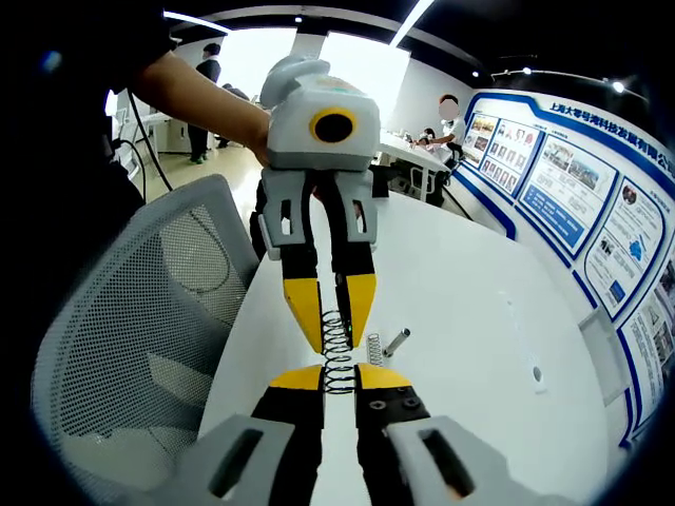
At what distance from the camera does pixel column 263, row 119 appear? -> 20.3 cm
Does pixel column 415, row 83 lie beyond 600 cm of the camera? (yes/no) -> No
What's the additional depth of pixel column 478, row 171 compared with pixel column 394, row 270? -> 258.0 cm
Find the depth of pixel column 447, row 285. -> 44.1 cm
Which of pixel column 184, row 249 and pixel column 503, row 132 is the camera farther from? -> Pixel column 503, row 132
